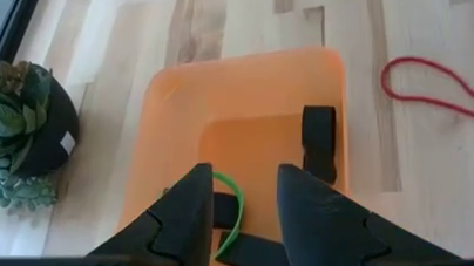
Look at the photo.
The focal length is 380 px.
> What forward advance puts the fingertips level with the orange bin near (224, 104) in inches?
6.8 inches
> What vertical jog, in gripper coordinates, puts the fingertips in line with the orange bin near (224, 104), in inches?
down: 1.4 inches
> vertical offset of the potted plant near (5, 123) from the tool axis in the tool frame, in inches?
down: 1.5 inches
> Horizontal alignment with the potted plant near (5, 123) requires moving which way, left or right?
left
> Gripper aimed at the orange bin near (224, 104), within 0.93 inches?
no
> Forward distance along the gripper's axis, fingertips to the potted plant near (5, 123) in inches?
5.6 inches
